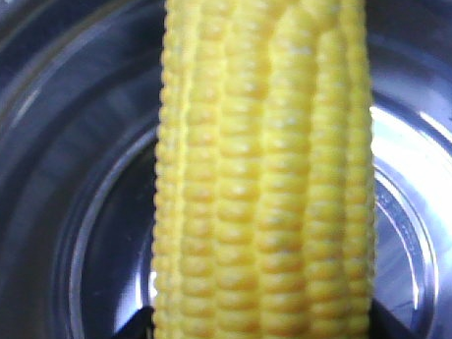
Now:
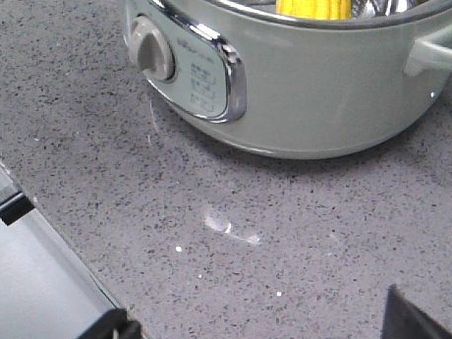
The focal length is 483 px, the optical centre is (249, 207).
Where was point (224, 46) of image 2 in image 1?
out of view
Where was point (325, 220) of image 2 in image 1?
out of view
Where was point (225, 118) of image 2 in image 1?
out of view
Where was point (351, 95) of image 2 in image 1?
out of view
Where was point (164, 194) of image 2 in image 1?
out of view
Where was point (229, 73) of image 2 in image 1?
out of view
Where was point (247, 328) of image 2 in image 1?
out of view
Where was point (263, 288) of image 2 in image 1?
out of view
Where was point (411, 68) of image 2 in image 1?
out of view
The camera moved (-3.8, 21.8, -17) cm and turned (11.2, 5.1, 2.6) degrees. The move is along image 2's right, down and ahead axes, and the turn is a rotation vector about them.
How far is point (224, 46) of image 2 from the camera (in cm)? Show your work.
Same point in image 1: out of view, so can't triangulate
Depth by eye ≈ 26.2 cm
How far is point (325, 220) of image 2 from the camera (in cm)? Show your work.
Same point in image 1: out of view, so can't triangulate
Depth by eye ≈ 34.1 cm
